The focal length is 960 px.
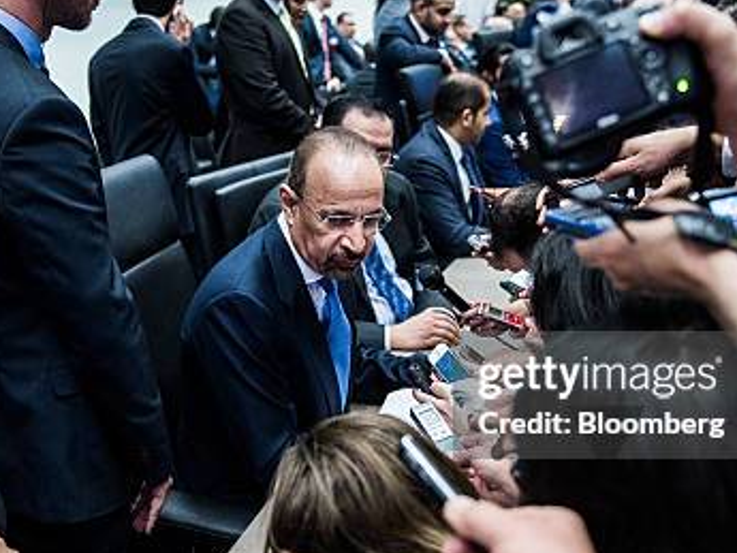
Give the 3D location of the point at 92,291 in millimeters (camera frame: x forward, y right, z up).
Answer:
(1495, -435, -24)

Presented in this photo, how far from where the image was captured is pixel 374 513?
0.93 meters

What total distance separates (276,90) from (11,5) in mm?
2037

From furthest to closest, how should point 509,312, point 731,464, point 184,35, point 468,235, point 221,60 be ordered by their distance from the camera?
point 184,35, point 221,60, point 468,235, point 509,312, point 731,464

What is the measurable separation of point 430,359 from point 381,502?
3.31ft

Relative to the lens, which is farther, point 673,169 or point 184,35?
point 184,35

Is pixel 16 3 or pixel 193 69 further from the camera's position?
pixel 193 69

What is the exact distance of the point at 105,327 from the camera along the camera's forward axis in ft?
4.99

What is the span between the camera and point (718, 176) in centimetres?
105

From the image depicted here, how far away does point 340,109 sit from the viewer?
295 cm

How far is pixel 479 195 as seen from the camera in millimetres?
3284

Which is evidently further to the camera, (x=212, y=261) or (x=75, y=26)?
(x=212, y=261)

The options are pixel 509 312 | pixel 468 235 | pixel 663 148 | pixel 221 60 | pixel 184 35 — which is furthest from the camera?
pixel 184 35

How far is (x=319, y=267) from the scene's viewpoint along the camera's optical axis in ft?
6.02

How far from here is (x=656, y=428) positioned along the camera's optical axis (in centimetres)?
72

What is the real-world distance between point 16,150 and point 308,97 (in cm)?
251

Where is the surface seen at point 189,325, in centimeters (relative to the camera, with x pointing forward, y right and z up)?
(175, -33, -9)

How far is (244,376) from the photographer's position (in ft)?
5.50

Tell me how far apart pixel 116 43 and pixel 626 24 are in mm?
3170

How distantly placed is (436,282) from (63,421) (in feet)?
3.69

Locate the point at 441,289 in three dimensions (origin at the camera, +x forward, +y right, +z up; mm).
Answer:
(2522, 190, -33)

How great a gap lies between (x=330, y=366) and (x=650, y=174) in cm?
71

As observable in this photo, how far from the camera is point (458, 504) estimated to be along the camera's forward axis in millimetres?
680
